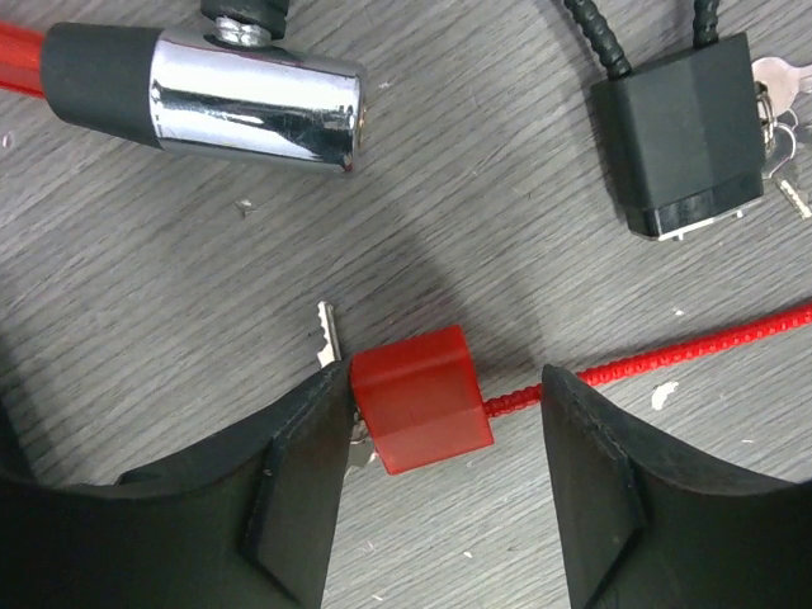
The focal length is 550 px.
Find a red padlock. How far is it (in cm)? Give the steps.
Pixel: (416, 390)
Opposite edges: (362, 418), (476, 383)
Span in the image = √((476 − 362)² + (418 − 383)²) = 119 px
Actual span ≈ 2.9 cm
Distance = focal length × actual span / span in the image = 550 × 2.9 / 119 = 13.4 cm
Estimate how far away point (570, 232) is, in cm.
14.7
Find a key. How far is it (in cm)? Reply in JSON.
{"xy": [789, 81], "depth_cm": 13.6}
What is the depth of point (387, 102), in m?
0.130
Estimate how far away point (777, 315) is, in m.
0.162
